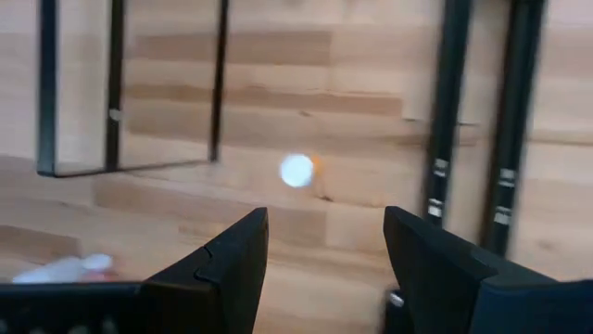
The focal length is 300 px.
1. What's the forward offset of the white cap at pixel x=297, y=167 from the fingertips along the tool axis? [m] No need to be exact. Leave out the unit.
0.15
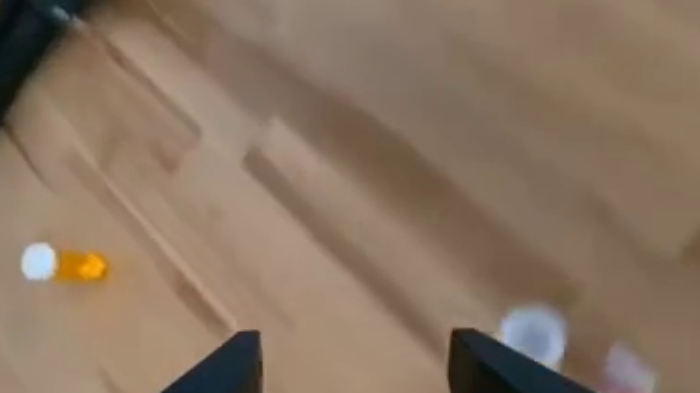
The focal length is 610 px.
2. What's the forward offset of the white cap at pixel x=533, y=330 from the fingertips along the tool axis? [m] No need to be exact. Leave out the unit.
0.16
